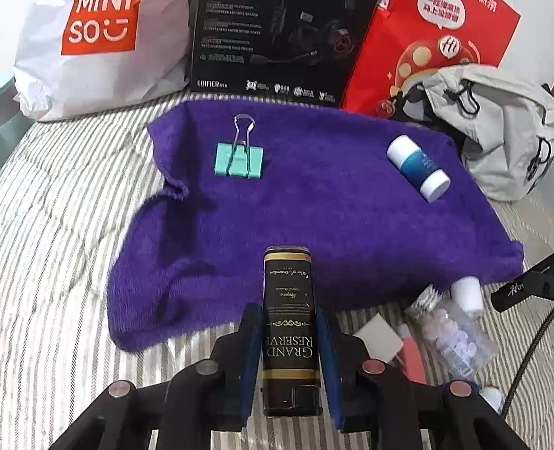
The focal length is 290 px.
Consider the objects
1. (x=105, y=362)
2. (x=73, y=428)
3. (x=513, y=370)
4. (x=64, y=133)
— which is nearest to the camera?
(x=73, y=428)

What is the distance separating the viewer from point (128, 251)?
153 millimetres

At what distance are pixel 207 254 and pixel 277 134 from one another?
0.160 metres

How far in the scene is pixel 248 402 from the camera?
0.226 feet

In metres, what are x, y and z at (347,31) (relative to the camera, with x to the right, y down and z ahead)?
(0.085, -0.243, 0.298)

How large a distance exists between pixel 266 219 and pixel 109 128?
22.3 cm

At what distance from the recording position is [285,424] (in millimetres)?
143

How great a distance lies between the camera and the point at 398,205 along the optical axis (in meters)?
0.275

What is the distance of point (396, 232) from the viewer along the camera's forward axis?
252 mm

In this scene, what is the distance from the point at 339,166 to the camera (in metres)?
0.296

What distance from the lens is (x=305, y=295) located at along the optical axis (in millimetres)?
122

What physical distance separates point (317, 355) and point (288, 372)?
1.4 cm

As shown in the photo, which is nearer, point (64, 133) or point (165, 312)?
point (165, 312)

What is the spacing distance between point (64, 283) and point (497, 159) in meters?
0.498

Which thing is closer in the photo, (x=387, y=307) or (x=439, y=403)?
(x=439, y=403)

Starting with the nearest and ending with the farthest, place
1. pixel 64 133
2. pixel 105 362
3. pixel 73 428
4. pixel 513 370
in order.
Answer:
1. pixel 73 428
2. pixel 105 362
3. pixel 513 370
4. pixel 64 133

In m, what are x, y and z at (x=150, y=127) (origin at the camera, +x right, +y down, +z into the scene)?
(-0.123, -0.096, 0.253)

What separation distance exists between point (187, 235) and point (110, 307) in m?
0.082

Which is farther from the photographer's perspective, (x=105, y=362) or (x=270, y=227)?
(x=270, y=227)

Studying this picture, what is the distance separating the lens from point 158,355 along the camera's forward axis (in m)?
0.157

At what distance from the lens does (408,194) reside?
29.0 cm

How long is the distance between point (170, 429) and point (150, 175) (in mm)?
240

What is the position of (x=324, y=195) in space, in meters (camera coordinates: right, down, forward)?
(0.043, -0.027, 0.263)
